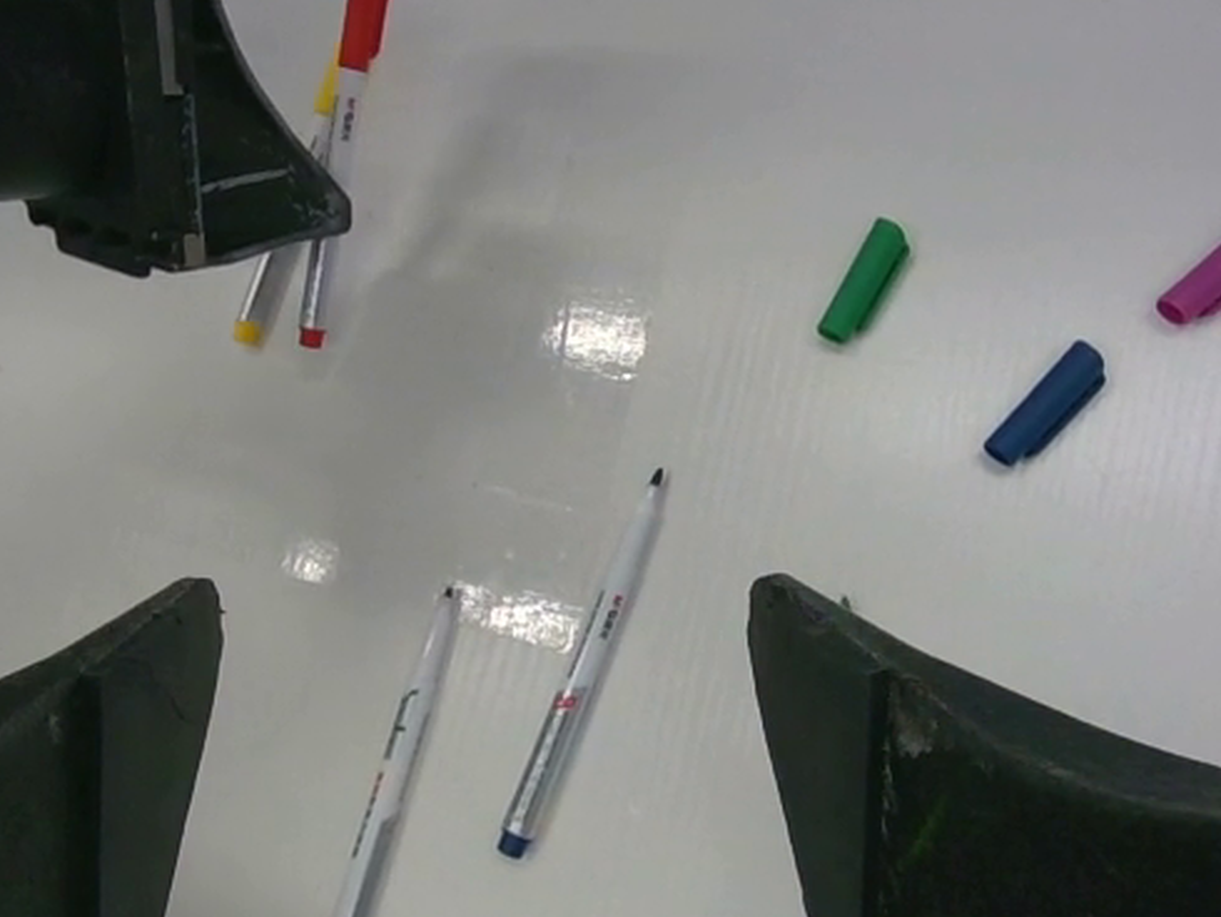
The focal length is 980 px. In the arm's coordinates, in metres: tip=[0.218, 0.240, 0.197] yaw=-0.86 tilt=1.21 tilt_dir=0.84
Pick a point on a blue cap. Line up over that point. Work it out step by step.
Blue cap: pixel (1067, 387)
Going straight down, the gripper lands at: (679, 697)
Offset right in the image: about 0.122 m
Offset up in the image: about 0.085 m
Image right, in the arm's axes = (cos(yaw), sin(yaw)) = (cos(-0.86), sin(-0.86)) = (0.652, -0.758)
Image up, in the arm's axes = (-sin(yaw), cos(yaw)) = (0.758, 0.652)
Move = offset right * image right + offset up * image up = 0.122 * (0.652, -0.758) + 0.085 * (0.758, 0.652) = (0.144, -0.037) m
New position = tip + move = (0.218, 0.240) + (0.144, -0.037) = (0.362, 0.203) m
Length of the move = sqrt(0.144^2 + (-0.037)^2) = 0.149 m
Lined up already (within 0.02 m)? 0.149 >= 0.02, so no
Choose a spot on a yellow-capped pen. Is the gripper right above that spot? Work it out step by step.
Yellow-capped pen: pixel (270, 275)
Going straight down, the gripper lands at: (679, 697)
Offset right in the image: about -0.154 m
Offset up in the image: about 0.175 m
Image right, in the arm's axes = (cos(yaw), sin(yaw)) = (cos(-0.86), sin(-0.86)) = (0.652, -0.758)
Image up, in the arm's axes = (-sin(yaw), cos(yaw)) = (0.758, 0.652)
Move = offset right * image right + offset up * image up = -0.154 * (0.652, -0.758) + 0.175 * (0.758, 0.652) = (0.032, 0.231) m
New position = tip + move = (0.218, 0.240) + (0.032, 0.231) = (0.250, 0.471) m
Length of the move = sqrt(0.032^2 + 0.231^2) = 0.233 m
Lined up (within 0.02 m)? 0.233 >= 0.02, so no
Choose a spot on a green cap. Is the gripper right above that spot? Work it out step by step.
Green cap: pixel (885, 250)
Going straight down, the gripper lands at: (679, 697)
Offset right in the image: about 0.078 m
Offset up in the image: about 0.138 m
Image right, in the arm's axes = (cos(yaw), sin(yaw)) = (cos(-0.86), sin(-0.86)) = (0.652, -0.758)
Image up, in the arm's axes = (-sin(yaw), cos(yaw)) = (0.758, 0.652)
Move = offset right * image right + offset up * image up = 0.078 * (0.652, -0.758) + 0.138 * (0.758, 0.652) = (0.155, 0.031) m
New position = tip + move = (0.218, 0.240) + (0.155, 0.031) = (0.373, 0.271) m
Length of the move = sqrt(0.155^2 + 0.031^2) = 0.158 m
Lined up (within 0.02 m)? 0.158 >= 0.02, so no
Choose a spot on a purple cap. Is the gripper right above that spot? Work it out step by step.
Purple cap: pixel (1212, 270)
Going straight down, the gripper lands at: (679, 697)
Offset right in the image: about 0.166 m
Offset up in the image: about 0.116 m
Image right, in the arm's axes = (cos(yaw), sin(yaw)) = (cos(-0.86), sin(-0.86)) = (0.652, -0.758)
Image up, in the arm's axes = (-sin(yaw), cos(yaw)) = (0.758, 0.652)
Move = offset right * image right + offset up * image up = 0.166 * (0.652, -0.758) + 0.116 * (0.758, 0.652) = (0.196, -0.050) m
New position = tip + move = (0.218, 0.240) + (0.196, -0.050) = (0.414, 0.190) m
Length of the move = sqrt(0.196^2 + (-0.050)^2) = 0.202 m
Lined up (within 0.02 m)? 0.202 >= 0.02, so no
